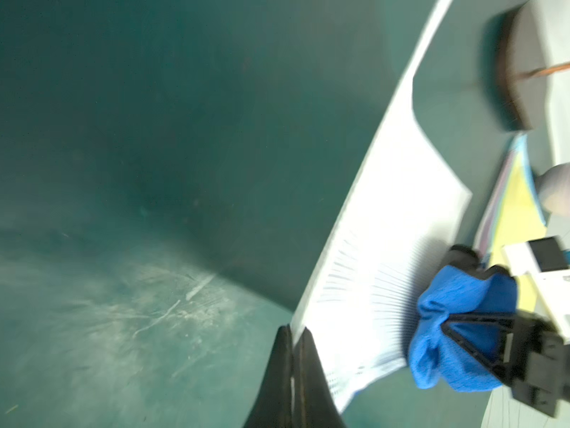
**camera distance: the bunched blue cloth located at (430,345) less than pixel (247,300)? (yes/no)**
No.

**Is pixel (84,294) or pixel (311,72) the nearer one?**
pixel (84,294)

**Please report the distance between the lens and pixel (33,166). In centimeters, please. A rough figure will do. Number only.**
11

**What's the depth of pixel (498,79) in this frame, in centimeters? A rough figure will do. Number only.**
31

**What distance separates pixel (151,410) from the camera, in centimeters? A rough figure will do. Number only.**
15

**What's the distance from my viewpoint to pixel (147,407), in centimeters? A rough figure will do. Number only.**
15

